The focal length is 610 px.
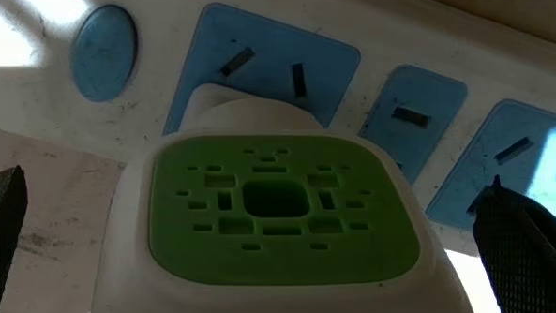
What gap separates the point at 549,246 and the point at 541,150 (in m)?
0.042

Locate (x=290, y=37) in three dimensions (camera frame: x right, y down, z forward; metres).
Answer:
(0.002, -0.024, 0.127)

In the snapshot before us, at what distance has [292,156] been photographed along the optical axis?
0.095m

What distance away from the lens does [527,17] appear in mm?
158

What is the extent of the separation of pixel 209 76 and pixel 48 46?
0.035m

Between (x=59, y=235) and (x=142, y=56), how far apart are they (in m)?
0.070

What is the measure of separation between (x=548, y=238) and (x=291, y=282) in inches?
2.46

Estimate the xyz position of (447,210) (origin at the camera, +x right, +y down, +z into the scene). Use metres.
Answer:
(0.039, 0.013, 0.148)

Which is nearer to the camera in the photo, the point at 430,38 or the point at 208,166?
the point at 208,166

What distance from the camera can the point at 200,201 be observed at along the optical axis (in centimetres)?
8.5

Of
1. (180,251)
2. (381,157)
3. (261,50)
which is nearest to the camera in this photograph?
(180,251)

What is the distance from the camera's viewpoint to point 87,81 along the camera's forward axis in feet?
0.421

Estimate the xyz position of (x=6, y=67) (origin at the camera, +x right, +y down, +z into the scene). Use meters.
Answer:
(-0.059, -0.019, 0.129)

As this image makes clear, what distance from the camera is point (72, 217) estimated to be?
0.168 metres

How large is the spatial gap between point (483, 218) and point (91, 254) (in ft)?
0.355

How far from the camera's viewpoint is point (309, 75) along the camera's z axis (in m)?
0.130

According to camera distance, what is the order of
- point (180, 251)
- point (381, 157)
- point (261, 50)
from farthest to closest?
point (261, 50) → point (381, 157) → point (180, 251)

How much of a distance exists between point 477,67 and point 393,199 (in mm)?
55

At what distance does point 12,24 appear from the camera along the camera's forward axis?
12.6 cm

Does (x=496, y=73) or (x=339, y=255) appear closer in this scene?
(x=339, y=255)

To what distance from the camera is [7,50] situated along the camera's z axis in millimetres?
128

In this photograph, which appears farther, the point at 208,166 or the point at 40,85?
the point at 40,85

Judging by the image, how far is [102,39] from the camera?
0.421ft
